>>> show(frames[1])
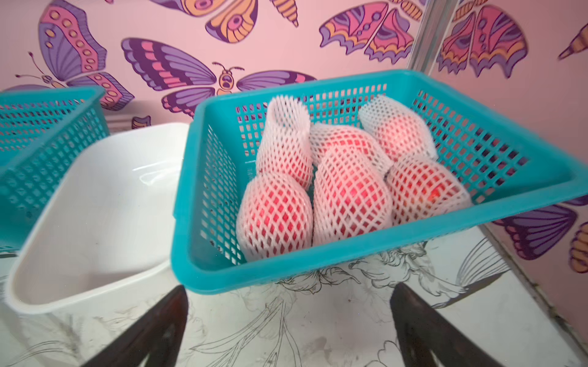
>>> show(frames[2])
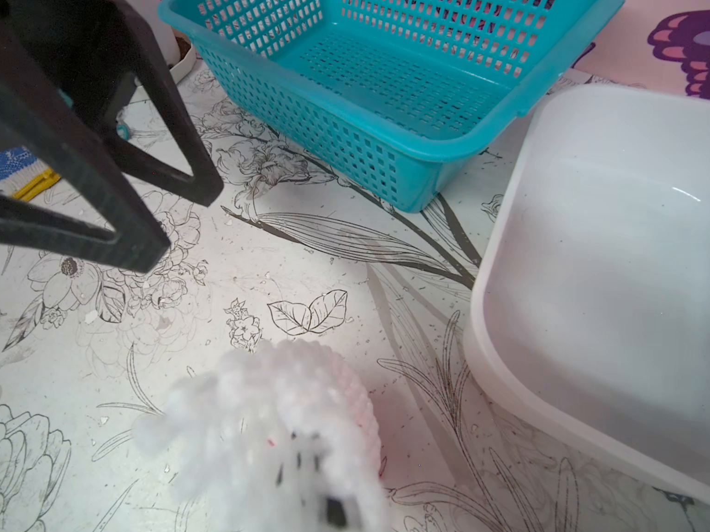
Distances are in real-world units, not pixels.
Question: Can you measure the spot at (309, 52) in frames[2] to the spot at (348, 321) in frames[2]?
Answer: They're about 36 cm apart.

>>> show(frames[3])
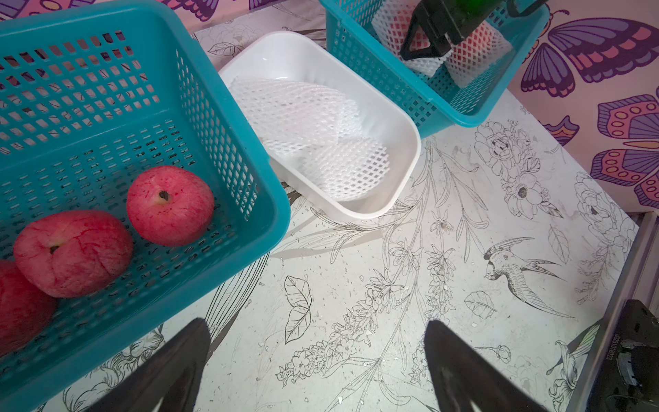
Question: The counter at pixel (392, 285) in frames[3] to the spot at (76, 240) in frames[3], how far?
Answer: Straight line: 32 cm.

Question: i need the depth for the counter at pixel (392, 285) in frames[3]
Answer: I'd estimate 30 cm.

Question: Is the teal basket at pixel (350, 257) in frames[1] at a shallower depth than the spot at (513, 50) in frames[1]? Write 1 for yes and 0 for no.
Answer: 1

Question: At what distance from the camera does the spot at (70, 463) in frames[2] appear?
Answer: Maybe 20 cm.

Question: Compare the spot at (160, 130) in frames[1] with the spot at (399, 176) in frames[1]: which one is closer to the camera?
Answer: The spot at (399, 176) in frames[1] is nearer.

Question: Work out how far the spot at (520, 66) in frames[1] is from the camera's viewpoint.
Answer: Estimated at 25 cm.

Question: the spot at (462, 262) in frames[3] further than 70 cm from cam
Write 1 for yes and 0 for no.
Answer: 0

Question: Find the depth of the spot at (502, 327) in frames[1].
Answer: 19 cm, roughly.

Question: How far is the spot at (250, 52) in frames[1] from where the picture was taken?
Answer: I'd estimate 40 cm.

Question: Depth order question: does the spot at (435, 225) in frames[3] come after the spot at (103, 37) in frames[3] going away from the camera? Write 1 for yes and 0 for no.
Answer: 1

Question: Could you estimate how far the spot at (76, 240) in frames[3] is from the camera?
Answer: 18 cm or so.

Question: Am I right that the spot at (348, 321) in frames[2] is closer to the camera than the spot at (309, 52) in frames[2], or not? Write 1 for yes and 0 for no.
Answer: 1

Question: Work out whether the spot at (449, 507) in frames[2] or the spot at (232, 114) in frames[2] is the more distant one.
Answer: It's the spot at (232, 114) in frames[2].

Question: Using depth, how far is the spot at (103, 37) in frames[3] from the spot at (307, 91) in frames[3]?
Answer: I get 20 cm.

